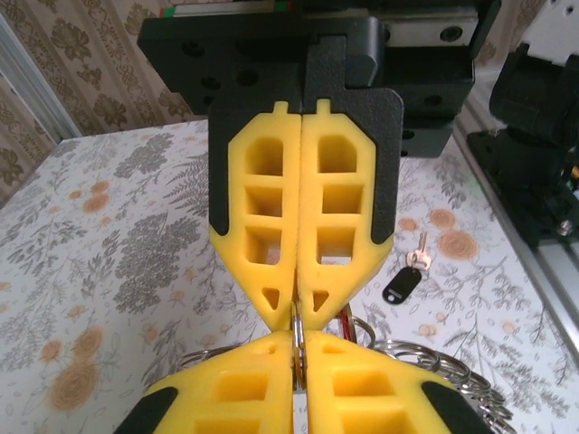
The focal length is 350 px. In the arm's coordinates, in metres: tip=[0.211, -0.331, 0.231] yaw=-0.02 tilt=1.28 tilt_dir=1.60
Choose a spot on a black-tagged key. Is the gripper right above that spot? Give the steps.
Black-tagged key: at (394, 294)
Spot straight below the gripper: below the picture
Error right in the picture: about 0.057 m
Error up in the picture: about 0.152 m
Picture right, in the arm's axes = (cos(yaw), sin(yaw)) = (cos(-0.02), sin(-0.02)) = (1.000, -0.020)
Picture up, in the arm's axes = (-sin(yaw), cos(yaw)) = (0.020, 1.000)
Move = error right * picture right + error up * picture up = 0.057 * (1.000, -0.020) + 0.152 * (0.020, 1.000) = (0.060, 0.151) m
Goal = tip + move = (0.211, -0.331) + (0.060, 0.151) = (0.271, -0.180) m
Distance to move = sqrt(0.060^2 + 0.151^2) = 0.162 m
Lined up (within 0.02 m)? 0.162 >= 0.02, so no
